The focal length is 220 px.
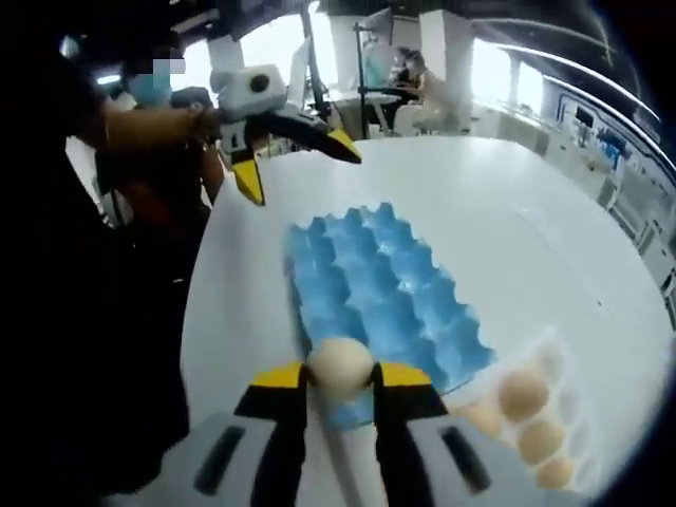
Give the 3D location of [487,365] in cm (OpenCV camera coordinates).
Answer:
(11.8, 8.5, 13.5)

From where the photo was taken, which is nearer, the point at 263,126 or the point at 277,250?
the point at 263,126

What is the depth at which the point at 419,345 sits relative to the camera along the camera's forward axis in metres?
0.157

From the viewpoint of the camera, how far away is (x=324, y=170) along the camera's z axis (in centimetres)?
45.7

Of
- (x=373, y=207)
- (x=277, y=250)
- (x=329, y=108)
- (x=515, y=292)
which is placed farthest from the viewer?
(x=329, y=108)

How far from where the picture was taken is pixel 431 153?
0.503 m

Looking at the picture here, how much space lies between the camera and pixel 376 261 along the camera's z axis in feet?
0.716

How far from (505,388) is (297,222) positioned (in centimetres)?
32.9

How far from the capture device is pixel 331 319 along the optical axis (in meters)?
0.182

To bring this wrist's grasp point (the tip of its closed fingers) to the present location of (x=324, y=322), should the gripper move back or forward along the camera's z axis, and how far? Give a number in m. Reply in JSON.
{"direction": "forward", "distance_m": 0.052}

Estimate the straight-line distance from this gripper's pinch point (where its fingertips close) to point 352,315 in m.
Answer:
0.051

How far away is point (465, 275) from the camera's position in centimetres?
23.1

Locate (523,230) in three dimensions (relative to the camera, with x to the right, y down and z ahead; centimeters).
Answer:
(30.4, -5.0, 27.6)

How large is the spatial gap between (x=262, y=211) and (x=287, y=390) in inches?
13.25

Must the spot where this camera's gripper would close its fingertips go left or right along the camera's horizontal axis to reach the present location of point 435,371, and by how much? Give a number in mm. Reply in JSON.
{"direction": "right", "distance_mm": 61}

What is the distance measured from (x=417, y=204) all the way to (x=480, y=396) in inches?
11.50

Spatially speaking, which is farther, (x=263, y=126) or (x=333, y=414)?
(x=263, y=126)

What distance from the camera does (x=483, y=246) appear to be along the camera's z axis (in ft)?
0.852

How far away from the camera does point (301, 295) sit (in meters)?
0.198

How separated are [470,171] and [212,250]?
1.816 ft

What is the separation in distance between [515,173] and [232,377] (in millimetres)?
728

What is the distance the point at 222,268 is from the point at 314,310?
0.559 ft

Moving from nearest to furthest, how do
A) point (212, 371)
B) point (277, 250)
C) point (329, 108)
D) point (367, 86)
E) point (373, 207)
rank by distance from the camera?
point (212, 371) → point (277, 250) → point (373, 207) → point (329, 108) → point (367, 86)

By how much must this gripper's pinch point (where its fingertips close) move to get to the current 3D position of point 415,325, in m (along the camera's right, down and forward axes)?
(0.050, -0.002, 0.041)

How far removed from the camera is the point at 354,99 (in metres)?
1.562

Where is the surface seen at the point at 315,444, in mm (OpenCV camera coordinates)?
(-20, 146, 131)
